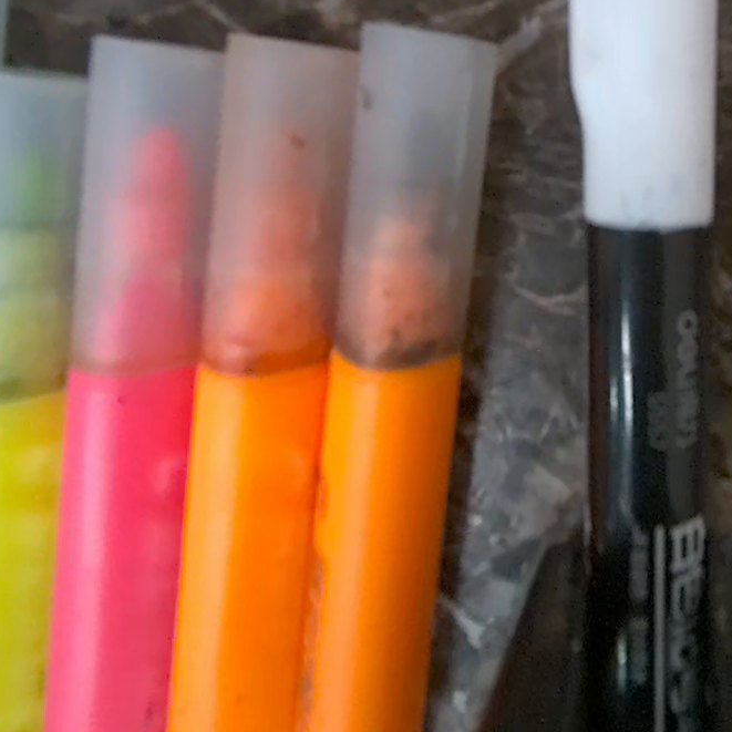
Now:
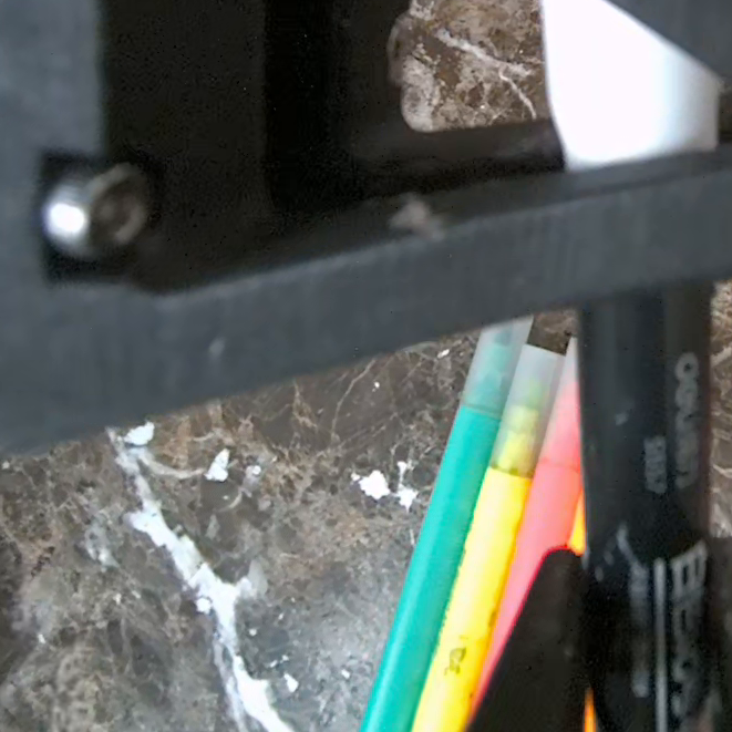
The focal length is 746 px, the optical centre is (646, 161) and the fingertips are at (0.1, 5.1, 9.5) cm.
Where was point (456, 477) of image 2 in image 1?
out of view
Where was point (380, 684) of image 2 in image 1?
out of view
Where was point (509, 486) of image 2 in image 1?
[2, 425]
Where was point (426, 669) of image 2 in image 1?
out of view
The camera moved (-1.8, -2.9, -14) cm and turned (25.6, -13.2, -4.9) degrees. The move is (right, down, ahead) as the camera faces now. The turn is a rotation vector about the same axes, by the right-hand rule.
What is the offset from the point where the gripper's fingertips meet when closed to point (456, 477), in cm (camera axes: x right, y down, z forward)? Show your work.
Same point in image 1: out of view, so can't triangulate
Depth by eye ≈ 22.6 cm
Right of the camera ≈ -5.8 cm
Down from the camera ≈ 9.0 cm
From the fingertips = (right, down, depth) - fingertips = (-5.8, 9.0, 22.6) - (0.1, 5.1, 9.5) = (-5.9, 3.9, 13.1) cm
Would closing now pinch that exact spot? no
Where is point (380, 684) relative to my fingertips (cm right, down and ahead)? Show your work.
Same point in image 1: out of view, so can't triangulate
Depth by eye ≈ 21.2 cm
Right of the camera ≈ -7.6 cm
Down from the camera ≈ 13.9 cm
From the fingertips = (right, down, depth) - fingertips = (-7.6, 13.9, 21.2) - (0.1, 5.1, 9.5) = (-7.7, 8.8, 11.7) cm
Would closing now pinch that exact spot? no
